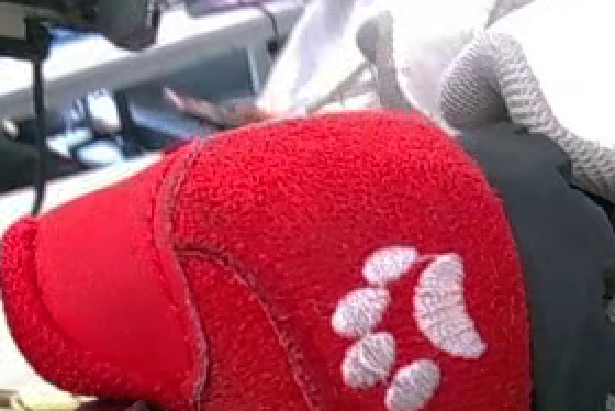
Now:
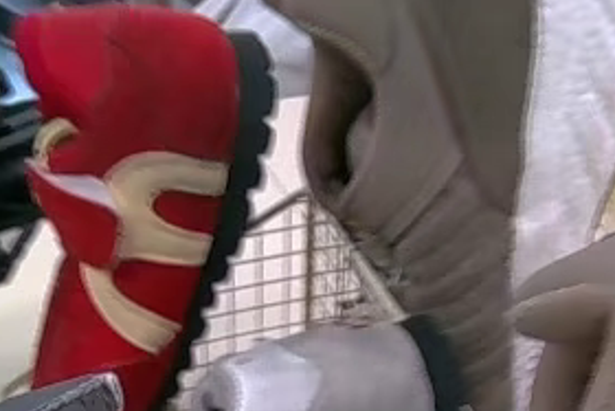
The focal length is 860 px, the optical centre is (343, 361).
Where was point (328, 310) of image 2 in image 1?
hidden
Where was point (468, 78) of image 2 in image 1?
out of view
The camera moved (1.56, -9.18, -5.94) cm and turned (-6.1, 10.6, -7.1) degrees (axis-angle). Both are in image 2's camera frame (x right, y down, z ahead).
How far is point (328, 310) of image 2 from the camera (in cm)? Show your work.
In image 1: hidden, so can't triangulate
Depth by eye ≈ 37.2 cm
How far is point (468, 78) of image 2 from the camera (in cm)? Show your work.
In image 1: out of view, so can't triangulate
Depth by eye ≈ 24.3 cm
